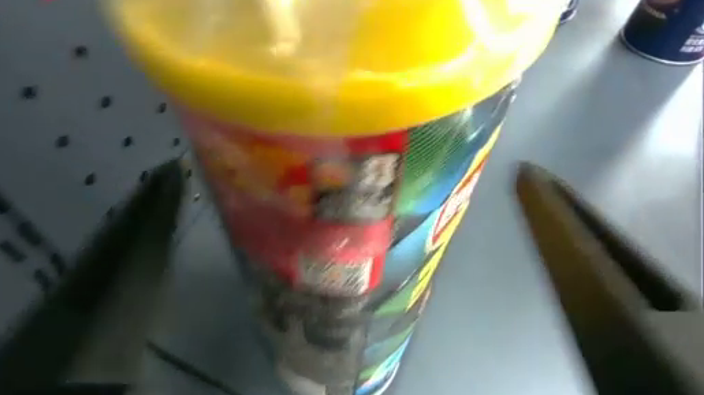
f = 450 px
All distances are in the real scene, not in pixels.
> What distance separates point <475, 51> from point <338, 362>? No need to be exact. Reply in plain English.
A string stretched from point <475, 51> to point <338, 362> would measure 12 cm.
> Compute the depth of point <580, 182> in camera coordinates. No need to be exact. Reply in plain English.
In this image, the depth of point <580, 182> is roughly 31 cm.
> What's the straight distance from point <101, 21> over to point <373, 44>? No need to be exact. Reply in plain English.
From point <101, 21> to point <373, 44> it is 16 cm.
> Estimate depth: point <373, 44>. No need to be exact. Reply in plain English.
The scene depth at point <373, 44> is 6 cm.
